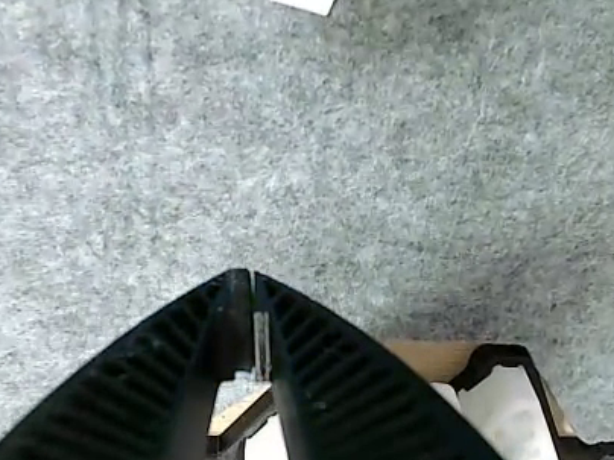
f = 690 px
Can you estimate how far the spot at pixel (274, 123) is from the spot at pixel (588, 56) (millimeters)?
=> 77 millimeters
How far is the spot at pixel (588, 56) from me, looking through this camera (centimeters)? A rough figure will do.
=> 17 centimeters
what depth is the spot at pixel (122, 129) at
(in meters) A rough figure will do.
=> 0.16 meters
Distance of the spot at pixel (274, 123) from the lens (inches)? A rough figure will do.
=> 7 inches
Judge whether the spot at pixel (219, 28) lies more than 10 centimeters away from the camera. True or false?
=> true
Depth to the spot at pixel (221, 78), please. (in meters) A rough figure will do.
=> 0.16 meters
